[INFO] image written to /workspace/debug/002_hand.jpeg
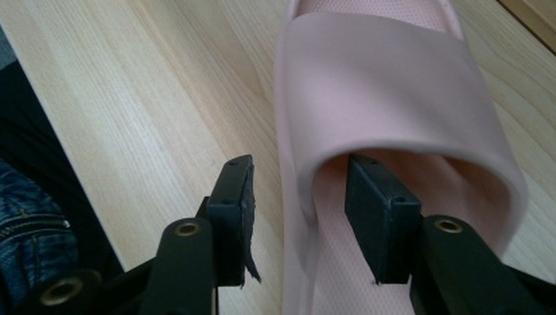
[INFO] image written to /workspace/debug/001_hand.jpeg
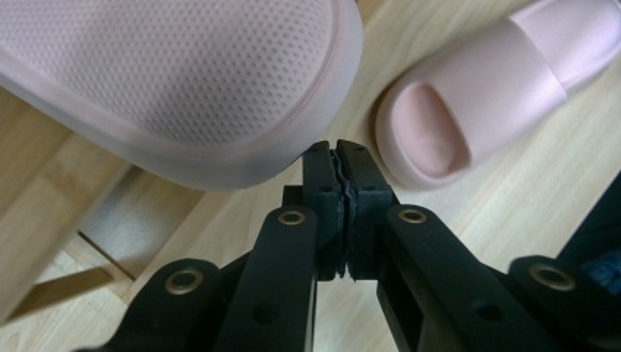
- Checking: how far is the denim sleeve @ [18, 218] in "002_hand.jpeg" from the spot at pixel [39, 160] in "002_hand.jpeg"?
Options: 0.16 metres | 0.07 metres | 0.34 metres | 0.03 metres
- 0.07 metres
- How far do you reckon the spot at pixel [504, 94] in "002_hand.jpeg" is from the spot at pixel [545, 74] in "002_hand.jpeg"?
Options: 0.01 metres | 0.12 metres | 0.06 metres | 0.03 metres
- 0.03 metres
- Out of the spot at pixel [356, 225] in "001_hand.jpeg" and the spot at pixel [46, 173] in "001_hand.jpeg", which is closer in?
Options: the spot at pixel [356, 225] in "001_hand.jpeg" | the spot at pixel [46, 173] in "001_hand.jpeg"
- the spot at pixel [356, 225] in "001_hand.jpeg"
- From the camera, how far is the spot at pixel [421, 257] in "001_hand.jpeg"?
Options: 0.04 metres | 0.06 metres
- 0.06 metres
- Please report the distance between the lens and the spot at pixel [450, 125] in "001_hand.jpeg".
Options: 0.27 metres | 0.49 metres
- 0.27 metres
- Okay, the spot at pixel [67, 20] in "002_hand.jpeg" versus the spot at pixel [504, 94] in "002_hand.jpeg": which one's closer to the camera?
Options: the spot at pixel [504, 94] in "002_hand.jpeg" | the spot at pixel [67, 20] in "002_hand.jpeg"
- the spot at pixel [504, 94] in "002_hand.jpeg"
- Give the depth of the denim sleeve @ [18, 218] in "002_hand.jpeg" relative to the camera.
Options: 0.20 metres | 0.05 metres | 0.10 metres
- 0.20 metres
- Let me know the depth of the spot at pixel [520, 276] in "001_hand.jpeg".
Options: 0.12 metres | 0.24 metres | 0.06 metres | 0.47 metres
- 0.06 metres
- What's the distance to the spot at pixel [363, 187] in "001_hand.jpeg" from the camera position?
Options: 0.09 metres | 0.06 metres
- 0.09 metres
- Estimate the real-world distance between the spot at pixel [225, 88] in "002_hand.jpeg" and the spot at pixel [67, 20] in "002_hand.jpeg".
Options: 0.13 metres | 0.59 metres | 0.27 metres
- 0.13 metres
